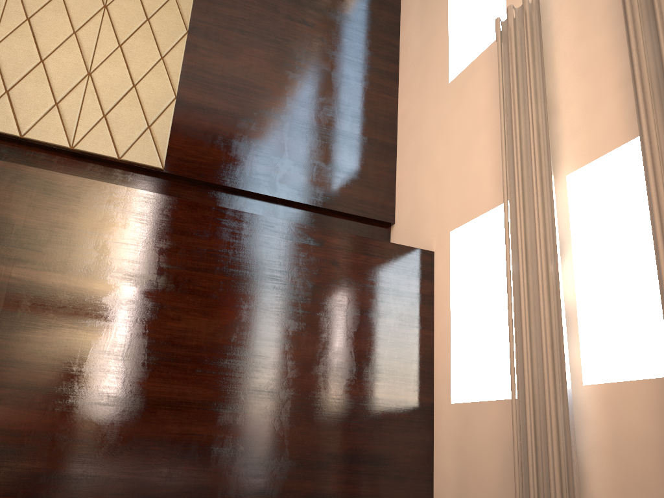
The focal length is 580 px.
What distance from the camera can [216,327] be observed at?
3.30 m

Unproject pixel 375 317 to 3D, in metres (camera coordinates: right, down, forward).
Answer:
(0.28, 0.44, 3.72)

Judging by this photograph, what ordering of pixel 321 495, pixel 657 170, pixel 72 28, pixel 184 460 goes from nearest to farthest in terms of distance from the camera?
pixel 657 170 → pixel 184 460 → pixel 321 495 → pixel 72 28

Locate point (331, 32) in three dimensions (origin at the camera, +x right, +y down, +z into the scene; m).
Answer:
(-0.01, -1.88, 5.01)

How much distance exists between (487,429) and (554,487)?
0.65 m

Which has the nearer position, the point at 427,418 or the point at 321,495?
the point at 321,495

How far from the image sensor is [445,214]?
4006mm

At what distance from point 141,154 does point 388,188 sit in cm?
197

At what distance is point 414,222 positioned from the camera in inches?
173

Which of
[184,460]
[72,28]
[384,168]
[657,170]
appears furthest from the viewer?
[384,168]

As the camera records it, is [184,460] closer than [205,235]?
Yes

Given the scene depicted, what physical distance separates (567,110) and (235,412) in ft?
8.00

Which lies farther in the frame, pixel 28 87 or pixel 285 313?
pixel 28 87

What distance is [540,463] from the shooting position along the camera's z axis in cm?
270

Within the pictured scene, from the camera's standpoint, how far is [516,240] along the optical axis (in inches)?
125

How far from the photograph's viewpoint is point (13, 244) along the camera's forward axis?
9.85ft

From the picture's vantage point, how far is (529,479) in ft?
8.78

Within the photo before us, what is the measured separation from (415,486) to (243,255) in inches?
68.9

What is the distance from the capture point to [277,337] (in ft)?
11.2

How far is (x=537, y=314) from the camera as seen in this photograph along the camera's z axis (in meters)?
2.90

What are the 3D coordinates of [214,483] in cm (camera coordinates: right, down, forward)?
(-62, 125, 306)

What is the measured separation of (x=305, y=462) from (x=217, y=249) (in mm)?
1336

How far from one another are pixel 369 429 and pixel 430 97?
2.57m
